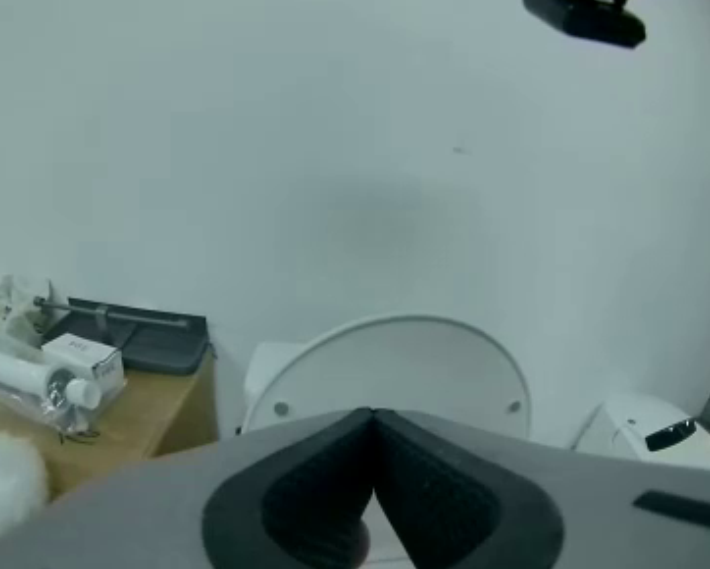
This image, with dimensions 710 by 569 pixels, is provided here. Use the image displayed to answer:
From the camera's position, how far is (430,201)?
1.561 ft

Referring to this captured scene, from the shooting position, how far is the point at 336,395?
29.2 cm

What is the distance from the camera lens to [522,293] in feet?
1.790

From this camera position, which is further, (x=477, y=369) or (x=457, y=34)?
(x=457, y=34)

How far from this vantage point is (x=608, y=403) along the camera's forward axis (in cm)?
69.2

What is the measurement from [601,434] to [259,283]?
99.4cm

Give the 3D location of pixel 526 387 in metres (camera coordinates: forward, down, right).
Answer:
(0.323, 0.128, 0.208)

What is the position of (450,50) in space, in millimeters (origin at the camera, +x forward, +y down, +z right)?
(413, -405, 163)

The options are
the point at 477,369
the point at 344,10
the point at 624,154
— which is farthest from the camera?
the point at 624,154

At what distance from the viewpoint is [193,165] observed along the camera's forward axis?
0.414 m

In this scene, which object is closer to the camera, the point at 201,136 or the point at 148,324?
the point at 201,136

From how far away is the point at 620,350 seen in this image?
0.644 meters

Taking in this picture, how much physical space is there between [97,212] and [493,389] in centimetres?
65.5

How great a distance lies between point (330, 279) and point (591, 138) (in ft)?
2.027

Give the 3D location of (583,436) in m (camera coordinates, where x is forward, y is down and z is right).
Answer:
(0.716, 0.473, 0.691)

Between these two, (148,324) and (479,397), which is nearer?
(479,397)

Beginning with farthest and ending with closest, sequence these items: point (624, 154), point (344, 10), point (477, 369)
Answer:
point (624, 154), point (344, 10), point (477, 369)

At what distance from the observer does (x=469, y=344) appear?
1.009ft

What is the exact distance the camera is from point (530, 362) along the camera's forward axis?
59.5 centimetres

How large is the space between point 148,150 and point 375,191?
37.9 centimetres

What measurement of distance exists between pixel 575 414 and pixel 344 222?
81.3cm

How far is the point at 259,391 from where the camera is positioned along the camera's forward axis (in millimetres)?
279

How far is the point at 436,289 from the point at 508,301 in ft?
0.536
